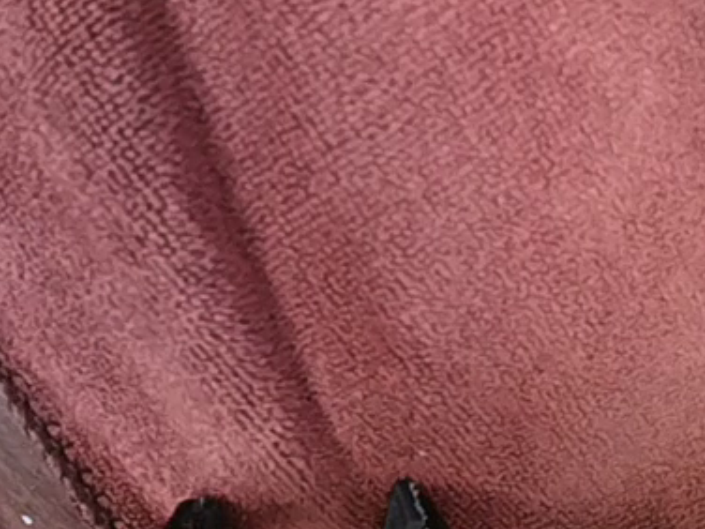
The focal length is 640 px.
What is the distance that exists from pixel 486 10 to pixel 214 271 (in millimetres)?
50

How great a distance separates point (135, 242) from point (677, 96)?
0.077m

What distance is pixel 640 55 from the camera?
0.244 ft

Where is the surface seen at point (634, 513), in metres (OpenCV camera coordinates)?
(0.050, 0.044, 0.100)

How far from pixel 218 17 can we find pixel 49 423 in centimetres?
7.1

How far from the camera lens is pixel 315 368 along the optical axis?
91 mm

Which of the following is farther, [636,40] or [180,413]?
[180,413]

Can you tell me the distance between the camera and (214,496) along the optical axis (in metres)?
0.100

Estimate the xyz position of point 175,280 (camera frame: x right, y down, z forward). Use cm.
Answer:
(-2.5, 0.2, 8.6)

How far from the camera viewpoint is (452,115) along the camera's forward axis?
3.07 inches

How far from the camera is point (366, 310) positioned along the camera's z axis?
0.087 meters

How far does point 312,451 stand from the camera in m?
0.096

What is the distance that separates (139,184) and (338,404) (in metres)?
0.042

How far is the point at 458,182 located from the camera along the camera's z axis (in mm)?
81

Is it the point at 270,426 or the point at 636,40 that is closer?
the point at 636,40

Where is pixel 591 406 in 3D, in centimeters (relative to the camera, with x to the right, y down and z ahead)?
(3.7, 2.2, 9.2)

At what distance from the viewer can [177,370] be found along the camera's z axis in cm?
9.2

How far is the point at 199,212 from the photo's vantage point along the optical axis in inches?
3.27

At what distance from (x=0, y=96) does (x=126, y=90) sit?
0.020m
